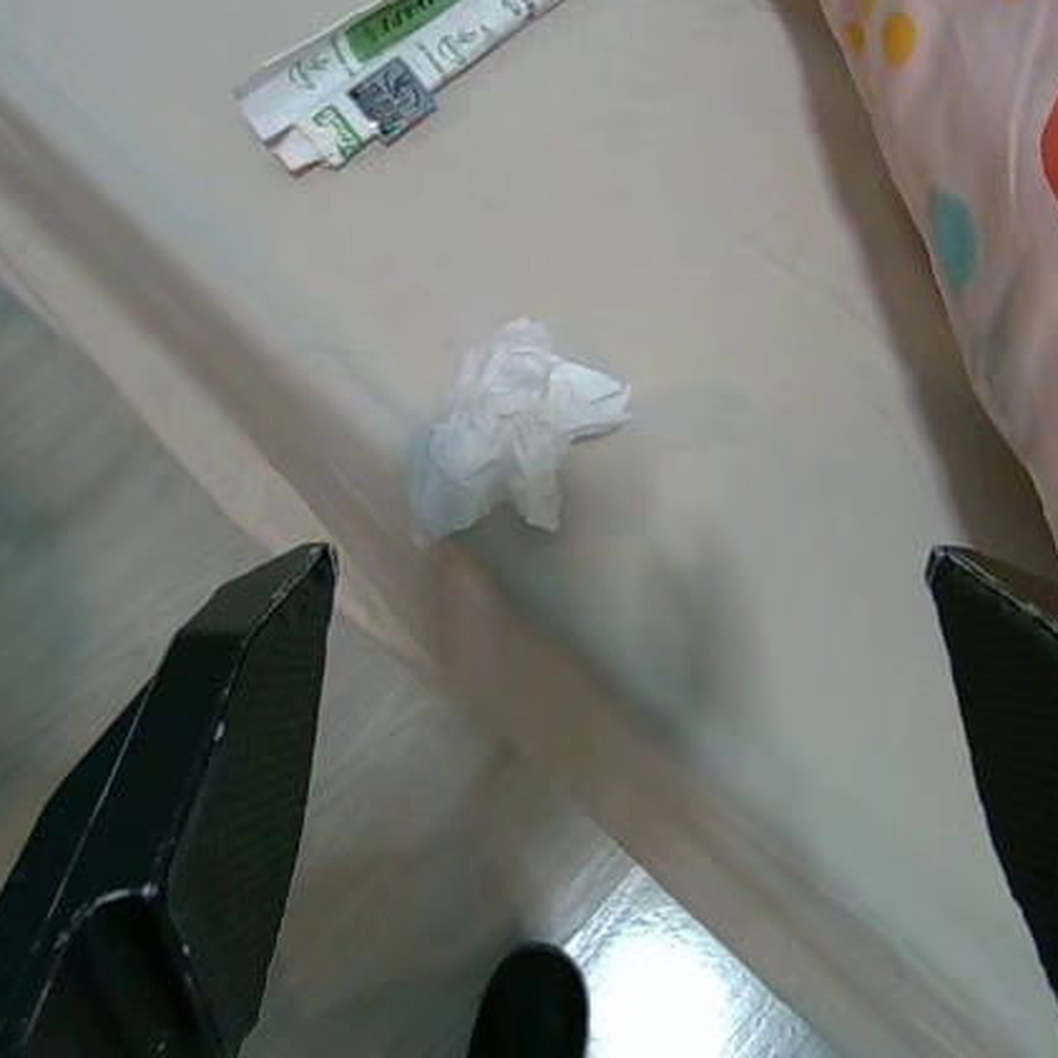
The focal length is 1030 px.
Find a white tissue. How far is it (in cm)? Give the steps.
Pixel: (526, 403)
Edges: (452, 531), (566, 359)
Apparent size = √((566 - 452)² + (531 - 359)²) = 206 px
True size ≈ 6.2 cm
Depth = focal length × true size / apparent size = 1030 × 6.2 / 206 = 31.0 cm
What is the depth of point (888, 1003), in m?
0.284
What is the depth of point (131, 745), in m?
0.076
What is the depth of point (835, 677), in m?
0.299
